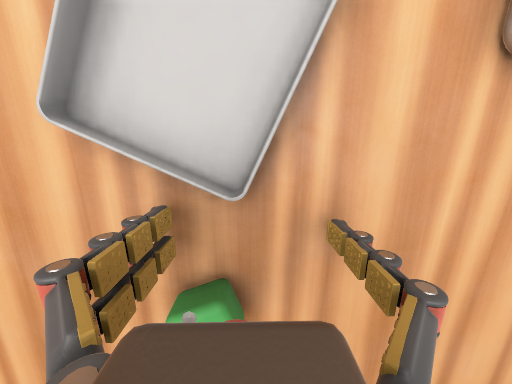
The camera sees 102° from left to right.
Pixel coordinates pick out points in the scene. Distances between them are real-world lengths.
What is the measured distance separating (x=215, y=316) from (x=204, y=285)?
0.035 metres

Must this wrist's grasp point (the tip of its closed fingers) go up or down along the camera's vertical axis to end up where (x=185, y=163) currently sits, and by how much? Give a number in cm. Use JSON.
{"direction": "up", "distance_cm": 5.6}

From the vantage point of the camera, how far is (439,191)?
18.1cm

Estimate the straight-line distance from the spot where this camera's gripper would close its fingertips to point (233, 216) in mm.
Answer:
27

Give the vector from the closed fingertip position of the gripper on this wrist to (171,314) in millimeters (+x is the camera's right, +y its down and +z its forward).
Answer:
(-66, 70, 6)

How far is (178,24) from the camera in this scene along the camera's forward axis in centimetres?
14.5

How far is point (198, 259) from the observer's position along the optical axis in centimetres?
19.5

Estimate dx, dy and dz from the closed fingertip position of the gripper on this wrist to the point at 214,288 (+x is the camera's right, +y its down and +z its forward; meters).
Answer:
(-0.032, 0.053, 0.016)

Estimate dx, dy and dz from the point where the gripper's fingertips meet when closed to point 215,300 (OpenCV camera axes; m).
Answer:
(-0.029, 0.056, 0.002)

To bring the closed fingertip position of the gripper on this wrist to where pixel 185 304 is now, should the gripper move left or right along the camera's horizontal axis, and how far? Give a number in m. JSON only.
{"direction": "left", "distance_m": 0.056}

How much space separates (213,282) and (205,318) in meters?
0.032

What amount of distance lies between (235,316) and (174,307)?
0.053 meters

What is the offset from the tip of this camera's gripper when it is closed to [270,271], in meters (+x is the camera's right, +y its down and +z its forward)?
(0.018, 0.045, 0.033)

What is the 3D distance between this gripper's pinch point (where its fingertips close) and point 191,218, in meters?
0.057

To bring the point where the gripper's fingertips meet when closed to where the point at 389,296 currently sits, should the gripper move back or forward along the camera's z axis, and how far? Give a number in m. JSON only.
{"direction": "back", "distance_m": 0.071}

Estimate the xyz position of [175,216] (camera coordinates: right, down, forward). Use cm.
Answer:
(-7.2, 2.2, 18.4)

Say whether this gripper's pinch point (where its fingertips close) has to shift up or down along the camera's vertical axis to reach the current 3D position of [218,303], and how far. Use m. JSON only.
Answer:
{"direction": "down", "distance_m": 0.057}

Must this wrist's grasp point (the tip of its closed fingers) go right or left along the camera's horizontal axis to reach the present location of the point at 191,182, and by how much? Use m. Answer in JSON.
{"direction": "left", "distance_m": 0.042}

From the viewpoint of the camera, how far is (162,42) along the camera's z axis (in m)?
0.147

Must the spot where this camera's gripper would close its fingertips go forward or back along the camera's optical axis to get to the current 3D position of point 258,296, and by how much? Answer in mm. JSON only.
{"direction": "forward", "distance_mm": 40}
